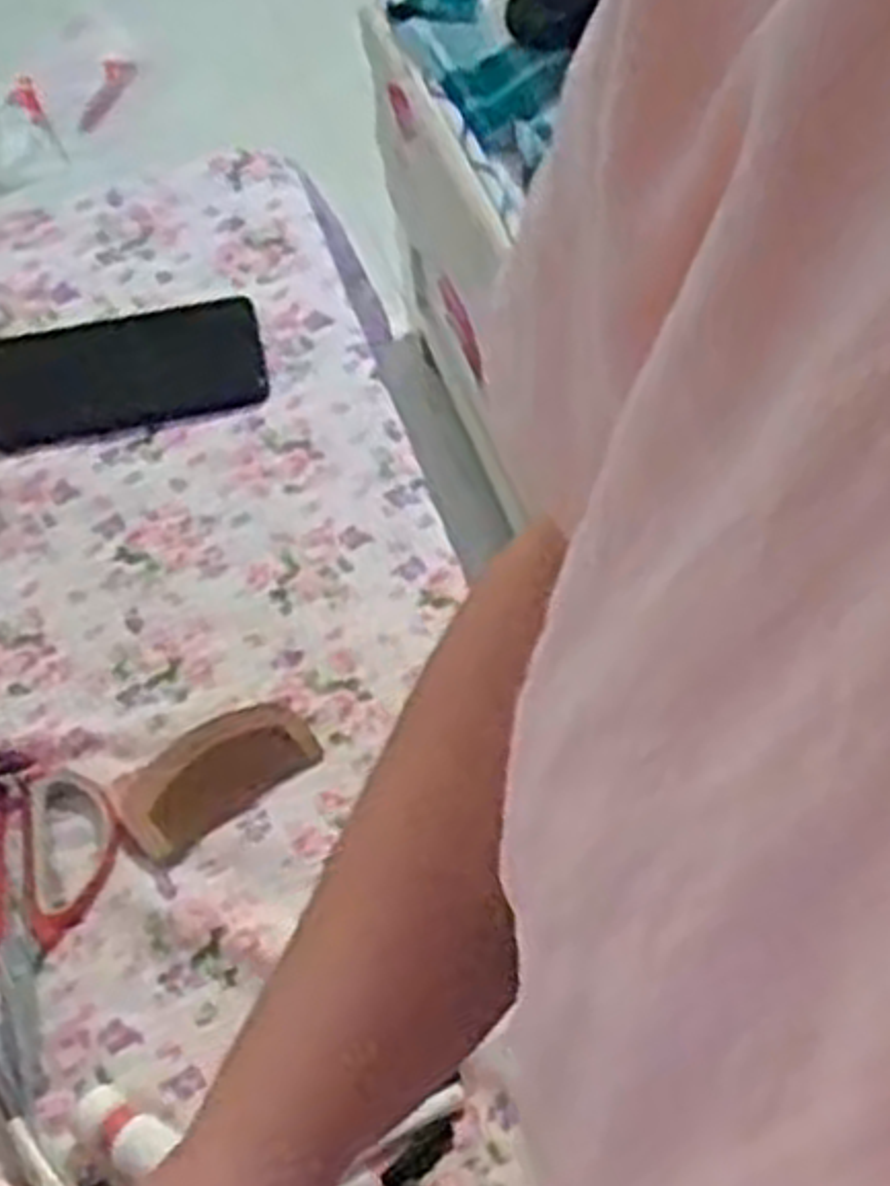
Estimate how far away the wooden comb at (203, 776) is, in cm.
71.1
